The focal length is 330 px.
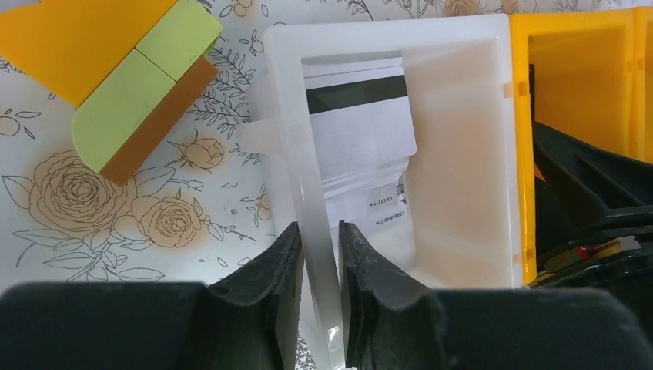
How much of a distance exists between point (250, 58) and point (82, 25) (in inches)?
3.03

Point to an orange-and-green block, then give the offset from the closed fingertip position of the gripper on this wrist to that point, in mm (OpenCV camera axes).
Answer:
[138,92], offset (-73, -57, -19)

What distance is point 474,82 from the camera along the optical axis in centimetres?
16.9

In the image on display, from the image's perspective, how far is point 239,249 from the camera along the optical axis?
0.618 feet

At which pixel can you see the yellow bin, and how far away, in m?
[585, 77], 0.226 m

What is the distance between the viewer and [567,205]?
18.0cm

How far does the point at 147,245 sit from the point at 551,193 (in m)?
0.227

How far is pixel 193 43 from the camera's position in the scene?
138 millimetres

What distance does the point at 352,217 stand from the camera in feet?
0.708

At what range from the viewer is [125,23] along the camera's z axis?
0.414ft

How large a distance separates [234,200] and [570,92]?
0.246 m

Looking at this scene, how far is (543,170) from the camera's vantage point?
0.195 meters

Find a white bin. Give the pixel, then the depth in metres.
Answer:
(462, 116), 0.181 metres

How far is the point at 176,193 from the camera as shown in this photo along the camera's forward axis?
170mm

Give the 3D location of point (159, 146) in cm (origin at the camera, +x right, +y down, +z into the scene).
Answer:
(-8.4, -2.1, 16.4)

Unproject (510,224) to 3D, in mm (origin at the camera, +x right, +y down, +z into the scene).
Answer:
(96, 19, 173)

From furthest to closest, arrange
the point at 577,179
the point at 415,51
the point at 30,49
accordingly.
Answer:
the point at 577,179
the point at 415,51
the point at 30,49

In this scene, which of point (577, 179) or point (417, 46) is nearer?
point (417, 46)

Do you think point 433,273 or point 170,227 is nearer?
point 170,227

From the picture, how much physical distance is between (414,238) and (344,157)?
0.287 feet
